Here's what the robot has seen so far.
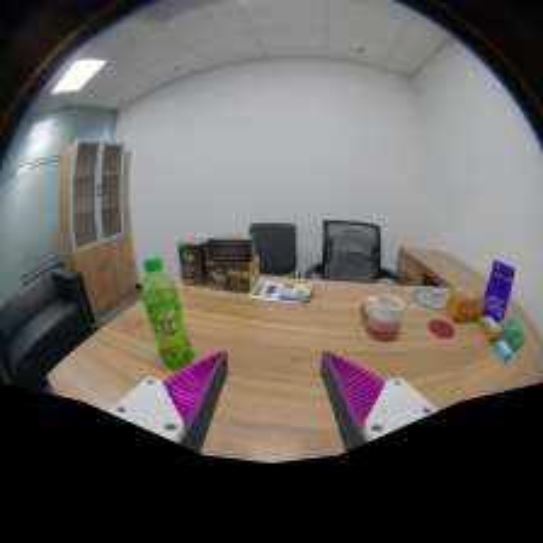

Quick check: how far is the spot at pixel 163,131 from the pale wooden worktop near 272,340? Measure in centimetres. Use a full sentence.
The estimated distance from the pale wooden worktop near 272,340 to the spot at pixel 163,131 is 242 cm.
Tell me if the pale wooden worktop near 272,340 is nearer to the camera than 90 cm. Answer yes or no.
Yes.
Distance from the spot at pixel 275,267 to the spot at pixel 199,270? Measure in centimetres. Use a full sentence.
The spot at pixel 199,270 and the spot at pixel 275,267 sit about 95 cm from each other.
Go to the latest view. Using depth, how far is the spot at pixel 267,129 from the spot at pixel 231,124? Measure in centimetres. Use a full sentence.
The real-world distance between the spot at pixel 267,129 and the spot at pixel 231,124 is approximately 36 cm.
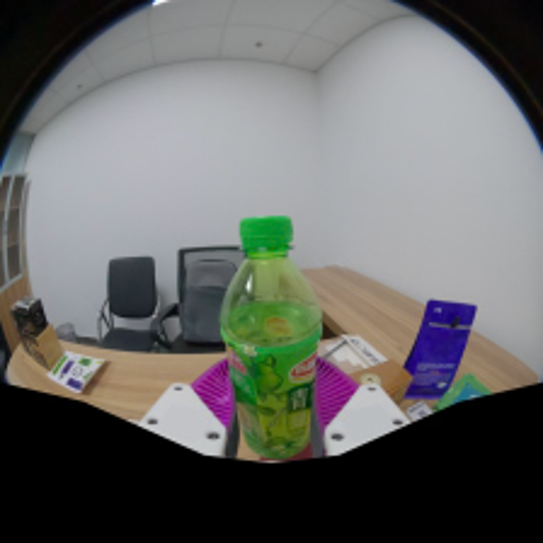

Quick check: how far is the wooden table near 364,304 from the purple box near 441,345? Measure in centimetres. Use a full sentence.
The 3D distance between the wooden table near 364,304 and the purple box near 441,345 comes to 50 cm.
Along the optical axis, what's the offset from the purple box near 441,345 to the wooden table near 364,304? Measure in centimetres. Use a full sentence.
In this image, the wooden table near 364,304 is behind the purple box near 441,345 by roughly 49 cm.
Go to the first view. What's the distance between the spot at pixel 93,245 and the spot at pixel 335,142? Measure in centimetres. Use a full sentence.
The segment joining the spot at pixel 93,245 and the spot at pixel 335,142 has a length of 267 cm.
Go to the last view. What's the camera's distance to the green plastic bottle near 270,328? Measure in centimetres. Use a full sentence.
From the lens, the green plastic bottle near 270,328 is about 9 cm away.
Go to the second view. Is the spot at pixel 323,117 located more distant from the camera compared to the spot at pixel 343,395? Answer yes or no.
Yes.
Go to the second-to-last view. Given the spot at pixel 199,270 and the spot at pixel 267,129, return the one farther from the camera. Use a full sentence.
Of the spot at pixel 199,270 and the spot at pixel 267,129, the one with the larger depth is the spot at pixel 267,129.
